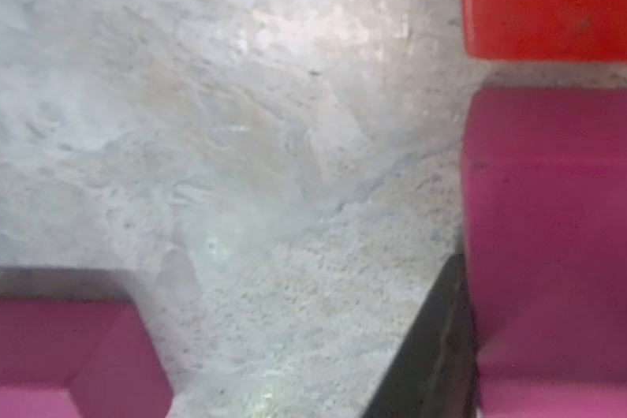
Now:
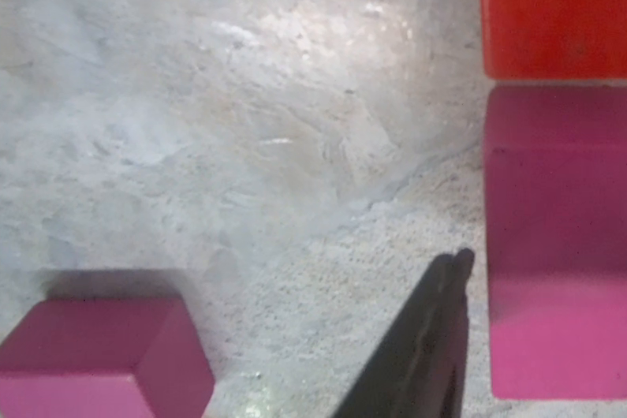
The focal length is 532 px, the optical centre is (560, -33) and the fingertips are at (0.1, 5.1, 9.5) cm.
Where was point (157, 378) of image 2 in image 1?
[99, 394]
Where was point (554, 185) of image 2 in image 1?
[544, 195]
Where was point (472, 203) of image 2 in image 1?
[457, 208]
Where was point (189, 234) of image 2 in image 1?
[138, 231]
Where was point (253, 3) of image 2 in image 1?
out of view
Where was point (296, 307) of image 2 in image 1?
[260, 317]
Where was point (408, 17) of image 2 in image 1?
out of view
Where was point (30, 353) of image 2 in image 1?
out of view
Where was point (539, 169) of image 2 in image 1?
[527, 183]
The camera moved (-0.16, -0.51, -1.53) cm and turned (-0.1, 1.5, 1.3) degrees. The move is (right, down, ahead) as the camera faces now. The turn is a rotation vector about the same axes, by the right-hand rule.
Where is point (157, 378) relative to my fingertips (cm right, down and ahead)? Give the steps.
Match in image 1: (99, 394)
Lens distortion: small
Without the rotation = (99, 394) rotated by (0.1, -1.5, -1.3) degrees = (85, 413)
Disparity in x = 85 - 157 = -72 px
Pixels from centre = 85 - 560 = -475 px
Depth = (focal length × move right - pixels from centre × move ahead) / disparity = (532 × (-0.16) - (-475) × (-1.53)) / (-72) = (-85.12 - 726.75) / (-72) = -811.87 / (-72) = 11.3 cm
Right of the camera ≈ -8.6 cm
Down from the camera ≈ 8.2 cm
Offset = (right, down, depth) - fingertips = (-8.6, 8.2, 11.3) - (0.1, 5.1, 9.5) = (-8.7, 3.1, 1.8) cm
Between the fingers? no
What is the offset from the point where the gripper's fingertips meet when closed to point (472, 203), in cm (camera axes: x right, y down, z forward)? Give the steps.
Match in image 1: (457, 208)
Lens distortion: small
Without the rotation = (457, 208) rotated by (0.1, -1.5, -1.3) degrees = (448, 211)
Disparity in x = 448 - 472 = -24 px
Pixels from centre = 448 - 560 = -112 px
Depth = (focal length × move right - pixels from centre × move ahead) / disparity = (532 × (-0.16) - (-112) × (-1.53)) / (-24) = (-85.12 - 171.36) / (-24) = -256.48 / (-24) = 10.7 cm
Right of the camera ≈ -1.8 cm
Down from the camera ≈ 4.4 cm
Offset = (right, down, depth) - fingertips = (-1.8, 4.4, 10.7) - (0.1, 5.1, 9.5) = (-1.9, -0.7, 1.2) cm
Between the fingers? maybe
